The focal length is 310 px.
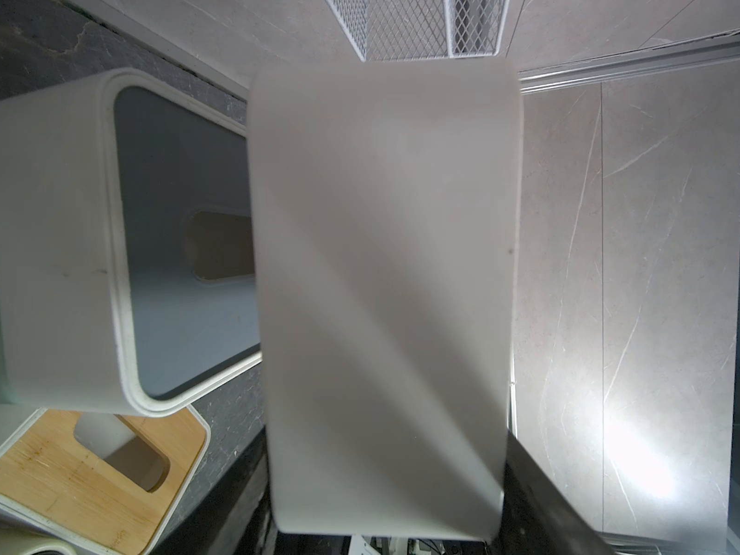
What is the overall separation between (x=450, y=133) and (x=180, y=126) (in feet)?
0.41

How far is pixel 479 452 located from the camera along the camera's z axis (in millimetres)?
74

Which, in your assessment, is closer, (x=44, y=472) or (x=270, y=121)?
(x=270, y=121)

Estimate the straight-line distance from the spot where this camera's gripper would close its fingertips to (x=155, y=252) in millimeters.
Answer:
107

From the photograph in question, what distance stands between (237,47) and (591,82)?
0.68 meters

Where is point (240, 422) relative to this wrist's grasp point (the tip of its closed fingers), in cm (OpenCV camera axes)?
(-21.8, 17.6, 43.7)

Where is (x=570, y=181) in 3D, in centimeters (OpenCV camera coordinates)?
(44.2, -20.0, 65.6)

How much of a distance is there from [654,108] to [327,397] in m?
0.86

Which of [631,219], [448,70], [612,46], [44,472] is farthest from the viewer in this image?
[631,219]

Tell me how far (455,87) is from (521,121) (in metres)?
0.01

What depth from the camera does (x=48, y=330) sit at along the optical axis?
0.12m

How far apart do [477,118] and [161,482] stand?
43.1 cm

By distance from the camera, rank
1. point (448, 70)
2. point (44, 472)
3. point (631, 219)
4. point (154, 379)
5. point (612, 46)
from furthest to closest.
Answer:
1. point (631, 219)
2. point (612, 46)
3. point (44, 472)
4. point (154, 379)
5. point (448, 70)

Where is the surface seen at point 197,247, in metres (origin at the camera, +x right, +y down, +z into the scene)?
(-0.077, -0.013, 0.143)

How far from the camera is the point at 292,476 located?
0.258ft

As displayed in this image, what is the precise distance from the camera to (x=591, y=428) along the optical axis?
0.73 meters

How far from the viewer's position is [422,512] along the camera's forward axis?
78 millimetres

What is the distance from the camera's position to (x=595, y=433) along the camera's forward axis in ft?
2.39

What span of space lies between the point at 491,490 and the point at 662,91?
859mm

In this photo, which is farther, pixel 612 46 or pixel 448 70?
pixel 612 46

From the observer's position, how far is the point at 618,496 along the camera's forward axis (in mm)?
739

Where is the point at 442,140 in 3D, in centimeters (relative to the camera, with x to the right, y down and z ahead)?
(1.5, -2.7, 6.3)

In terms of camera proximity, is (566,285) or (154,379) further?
(566,285)

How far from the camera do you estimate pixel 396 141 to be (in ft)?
0.21

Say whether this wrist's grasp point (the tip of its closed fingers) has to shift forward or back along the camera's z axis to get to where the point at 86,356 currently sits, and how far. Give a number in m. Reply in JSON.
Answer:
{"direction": "forward", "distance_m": 0.018}

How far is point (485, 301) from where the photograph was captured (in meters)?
0.07

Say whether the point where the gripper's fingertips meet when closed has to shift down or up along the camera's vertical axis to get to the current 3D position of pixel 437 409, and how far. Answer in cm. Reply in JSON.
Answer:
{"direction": "up", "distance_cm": 1.8}
